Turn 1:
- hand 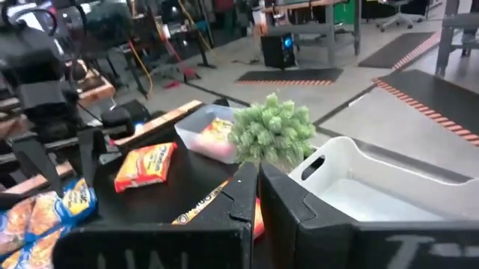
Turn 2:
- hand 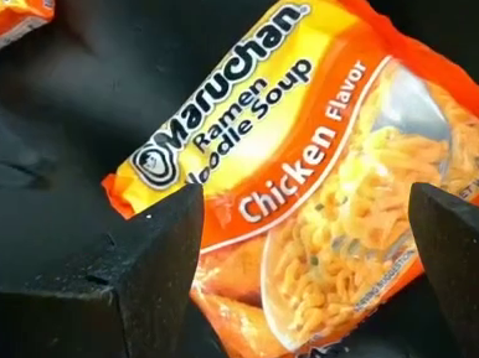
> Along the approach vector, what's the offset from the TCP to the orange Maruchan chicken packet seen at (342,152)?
0.034 m
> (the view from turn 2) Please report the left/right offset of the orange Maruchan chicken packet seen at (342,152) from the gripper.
0.012 m to the right
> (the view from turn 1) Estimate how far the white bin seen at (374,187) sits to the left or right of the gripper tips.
0.194 m to the right
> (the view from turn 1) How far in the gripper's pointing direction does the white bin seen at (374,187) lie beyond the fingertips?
0.217 m
